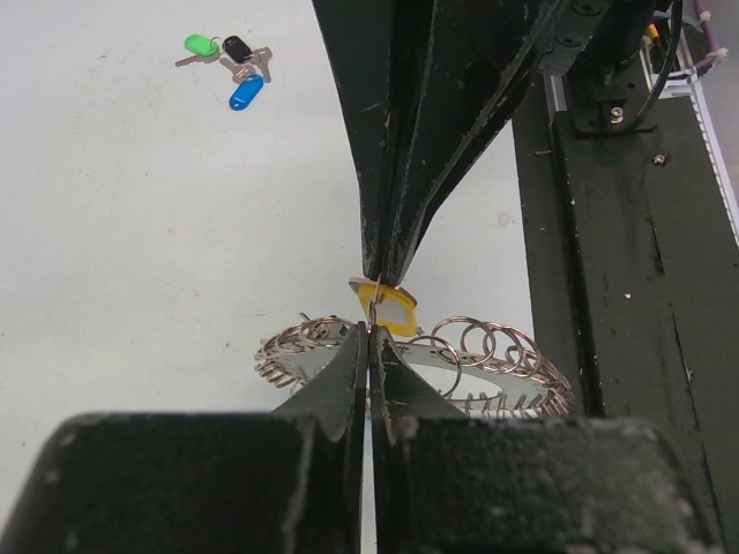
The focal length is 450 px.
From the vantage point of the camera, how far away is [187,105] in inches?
19.16

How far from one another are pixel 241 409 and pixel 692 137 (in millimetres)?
444

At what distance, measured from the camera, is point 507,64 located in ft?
0.290

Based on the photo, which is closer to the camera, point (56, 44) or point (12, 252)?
point (12, 252)

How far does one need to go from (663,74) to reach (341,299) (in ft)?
0.975

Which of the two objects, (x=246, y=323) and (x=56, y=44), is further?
(x=56, y=44)

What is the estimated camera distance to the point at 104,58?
53.4 centimetres

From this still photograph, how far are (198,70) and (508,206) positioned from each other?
377 mm

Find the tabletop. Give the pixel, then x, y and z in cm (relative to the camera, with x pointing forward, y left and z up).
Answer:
(139, 231), at (43.1, 22.5, 4.7)

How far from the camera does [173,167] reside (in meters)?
0.456

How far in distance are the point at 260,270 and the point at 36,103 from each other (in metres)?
0.374

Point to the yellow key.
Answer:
(390,309)

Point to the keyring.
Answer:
(497, 352)

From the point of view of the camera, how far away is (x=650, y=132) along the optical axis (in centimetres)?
39.7

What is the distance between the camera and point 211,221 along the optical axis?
42.5 centimetres

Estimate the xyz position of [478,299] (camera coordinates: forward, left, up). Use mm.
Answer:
(362, -84, -15)

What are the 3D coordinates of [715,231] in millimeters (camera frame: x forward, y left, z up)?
(355, -272, 39)

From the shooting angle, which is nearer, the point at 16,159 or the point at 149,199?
the point at 149,199

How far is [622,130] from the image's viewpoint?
0.396 metres

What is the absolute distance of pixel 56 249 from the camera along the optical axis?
0.437m
